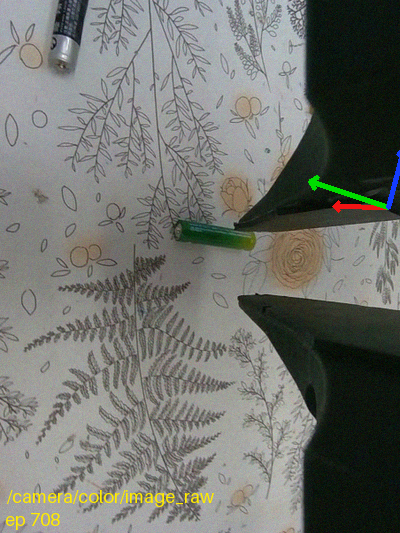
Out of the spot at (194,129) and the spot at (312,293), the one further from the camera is the spot at (312,293).
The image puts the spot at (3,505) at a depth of 149mm.
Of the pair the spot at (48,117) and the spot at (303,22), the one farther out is the spot at (303,22).
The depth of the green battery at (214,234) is 168mm.
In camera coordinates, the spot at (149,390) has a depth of 174mm.
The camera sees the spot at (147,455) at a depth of 179mm.
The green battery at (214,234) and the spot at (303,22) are 127mm apart.
